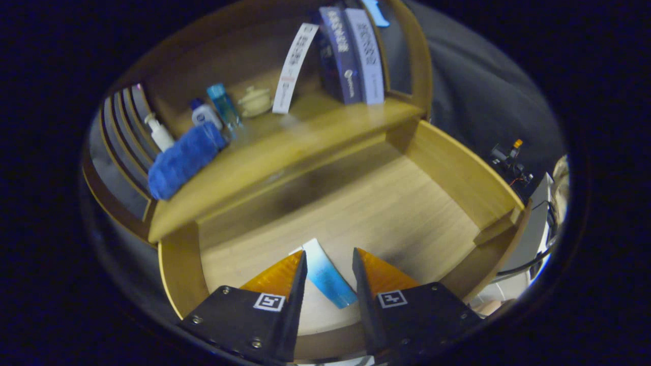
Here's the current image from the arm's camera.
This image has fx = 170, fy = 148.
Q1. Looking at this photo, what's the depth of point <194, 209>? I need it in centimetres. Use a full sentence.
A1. Relative to the camera, point <194, 209> sits at a depth of 16.1 centimetres.

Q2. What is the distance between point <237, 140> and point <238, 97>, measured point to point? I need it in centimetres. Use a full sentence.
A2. Taking depth into account, point <237, 140> and point <238, 97> are 20.7 centimetres apart.

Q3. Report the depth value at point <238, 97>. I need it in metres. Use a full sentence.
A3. From the viewpoint of this photo, point <238, 97> is 0.331 metres away.

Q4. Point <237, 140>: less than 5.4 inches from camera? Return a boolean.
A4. False

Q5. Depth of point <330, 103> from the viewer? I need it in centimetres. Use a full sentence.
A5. Measured from the camera, point <330, 103> is 29.6 centimetres away.

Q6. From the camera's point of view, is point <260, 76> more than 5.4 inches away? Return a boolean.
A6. True

